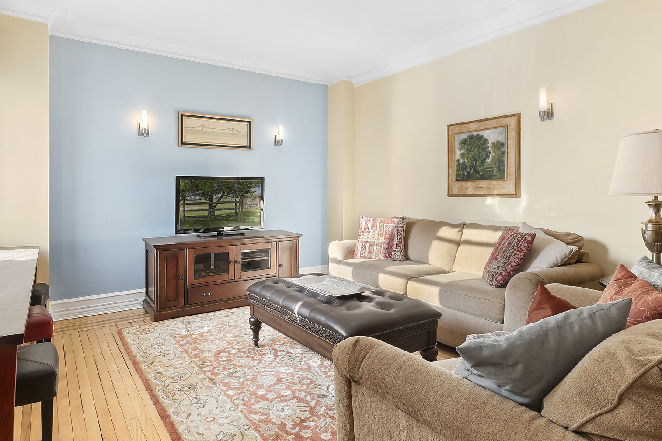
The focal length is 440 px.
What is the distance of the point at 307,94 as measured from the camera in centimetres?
532

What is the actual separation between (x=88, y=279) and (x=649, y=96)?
4689mm

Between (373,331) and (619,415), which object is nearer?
(619,415)

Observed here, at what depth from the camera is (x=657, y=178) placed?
7.95ft

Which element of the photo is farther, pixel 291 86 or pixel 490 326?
pixel 291 86

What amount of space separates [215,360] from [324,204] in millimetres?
2923

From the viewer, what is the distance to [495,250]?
3.38 metres

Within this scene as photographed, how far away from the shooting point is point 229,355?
3.03m

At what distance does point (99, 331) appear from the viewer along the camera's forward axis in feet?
11.6

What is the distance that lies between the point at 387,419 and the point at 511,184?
3.00 meters

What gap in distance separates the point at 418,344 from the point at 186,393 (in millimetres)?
1345

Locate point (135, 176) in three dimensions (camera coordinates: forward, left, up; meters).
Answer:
(4.15, 1.91, 0.43)

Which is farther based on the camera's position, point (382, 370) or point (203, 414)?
point (203, 414)

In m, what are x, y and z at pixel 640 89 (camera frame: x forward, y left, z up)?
(3.01, -2.09, 0.89)

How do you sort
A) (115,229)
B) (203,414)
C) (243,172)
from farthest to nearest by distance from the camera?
1. (243,172)
2. (115,229)
3. (203,414)

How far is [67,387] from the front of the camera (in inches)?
99.9

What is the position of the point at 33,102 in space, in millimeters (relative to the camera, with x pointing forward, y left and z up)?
(3276, 2338, 933)

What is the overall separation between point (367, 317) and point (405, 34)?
2.93 m

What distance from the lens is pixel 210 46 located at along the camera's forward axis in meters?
4.34

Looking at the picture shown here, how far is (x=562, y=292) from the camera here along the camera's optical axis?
2.40 m

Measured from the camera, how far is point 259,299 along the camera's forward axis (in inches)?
121

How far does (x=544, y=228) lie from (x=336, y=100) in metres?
2.88

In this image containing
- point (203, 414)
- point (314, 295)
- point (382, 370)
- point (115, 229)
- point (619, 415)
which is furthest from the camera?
point (115, 229)
